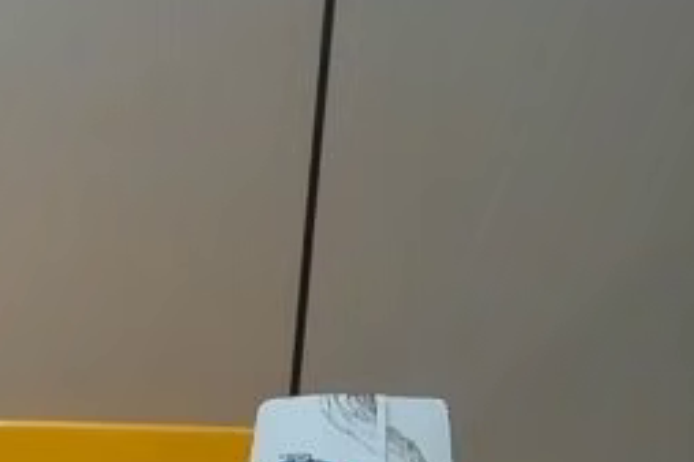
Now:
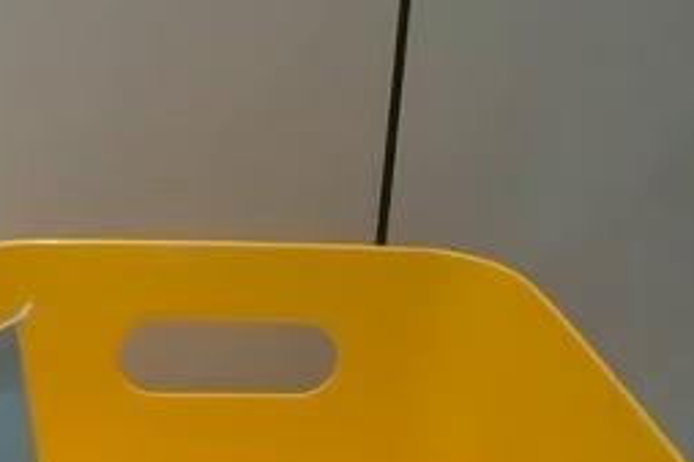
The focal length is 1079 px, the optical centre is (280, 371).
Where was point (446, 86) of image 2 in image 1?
[349, 286]
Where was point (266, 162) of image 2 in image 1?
[184, 352]
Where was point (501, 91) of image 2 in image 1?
[399, 291]
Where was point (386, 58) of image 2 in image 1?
[294, 261]
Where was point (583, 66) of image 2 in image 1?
[472, 270]
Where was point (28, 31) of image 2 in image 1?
out of view
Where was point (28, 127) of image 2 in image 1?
out of view
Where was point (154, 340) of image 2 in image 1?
out of view
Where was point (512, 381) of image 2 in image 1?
out of view
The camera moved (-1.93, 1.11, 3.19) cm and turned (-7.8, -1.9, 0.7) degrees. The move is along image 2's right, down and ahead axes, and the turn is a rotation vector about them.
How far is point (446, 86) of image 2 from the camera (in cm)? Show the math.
Match in image 1: (349, 286)
Lens distortion: small
Corrected for the turn = (349, 286) rotated by (7.8, 1.9, -0.7) degrees = (385, 134)
Parallax in x = 385 - 446 = -61 px
Pixels from centre = 385 - 280 = 105 px
Depth = (focal length * move right - pixels from centre * move ahead) / parallax = (1079 * (-1.93) - 105 * 3.19) / (-61) = (-2082.47 - 334.95) / (-61) = -2417.42 / (-61) = 39.6 cm
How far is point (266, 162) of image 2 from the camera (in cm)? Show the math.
Match in image 1: (184, 352)
Lens distortion: small
Corrected for the turn = (184, 352) rotated by (7.8, 1.9, -0.7) degrees = (218, 205)
Parallax in x = 218 - 266 = -48 px
Pixels from centre = 218 - 280 = -62 px
Depth = (focal length * move right - pixels from centre * move ahead) / parallax = (1079 * (-1.93) - (-62) * 3.19) / (-48) = (-2082.47 - (-197.78)) / (-48) = -1884.69 / (-48) = 39.3 cm
